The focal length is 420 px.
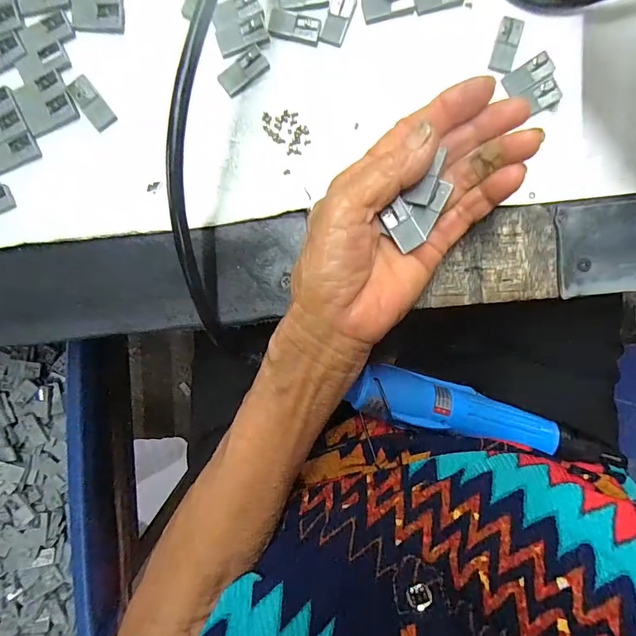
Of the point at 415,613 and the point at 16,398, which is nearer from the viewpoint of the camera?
the point at 415,613

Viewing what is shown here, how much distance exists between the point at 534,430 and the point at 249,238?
0.787ft

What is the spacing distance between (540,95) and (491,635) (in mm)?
270

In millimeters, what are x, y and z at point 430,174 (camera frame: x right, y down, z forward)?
(53, -67, 196)

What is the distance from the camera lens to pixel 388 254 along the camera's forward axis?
0.206 meters

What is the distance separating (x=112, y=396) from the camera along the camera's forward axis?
1.352 feet

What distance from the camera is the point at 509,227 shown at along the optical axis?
0.241 m

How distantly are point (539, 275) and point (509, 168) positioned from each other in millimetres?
82

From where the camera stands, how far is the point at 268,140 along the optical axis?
0.768ft

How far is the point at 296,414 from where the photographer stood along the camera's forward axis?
0.210 meters

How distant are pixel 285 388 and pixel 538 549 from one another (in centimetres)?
14.1

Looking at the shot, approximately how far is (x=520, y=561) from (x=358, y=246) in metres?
0.164

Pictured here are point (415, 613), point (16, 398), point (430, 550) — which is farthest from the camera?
point (16, 398)

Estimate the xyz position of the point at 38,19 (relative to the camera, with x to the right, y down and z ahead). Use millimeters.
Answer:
(-151, -161, 225)

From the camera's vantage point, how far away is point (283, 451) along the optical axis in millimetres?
215

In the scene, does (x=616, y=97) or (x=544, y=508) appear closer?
(x=544, y=508)

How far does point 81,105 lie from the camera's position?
0.227 meters

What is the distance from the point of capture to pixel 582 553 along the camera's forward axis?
194 mm

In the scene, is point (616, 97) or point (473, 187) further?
point (616, 97)

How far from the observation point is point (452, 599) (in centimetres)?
19.4

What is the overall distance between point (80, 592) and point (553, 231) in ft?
1.505

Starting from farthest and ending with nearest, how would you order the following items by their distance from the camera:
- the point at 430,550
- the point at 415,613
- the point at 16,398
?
1. the point at 16,398
2. the point at 430,550
3. the point at 415,613

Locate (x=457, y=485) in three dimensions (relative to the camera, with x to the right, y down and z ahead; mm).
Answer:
(76, 91, 227)
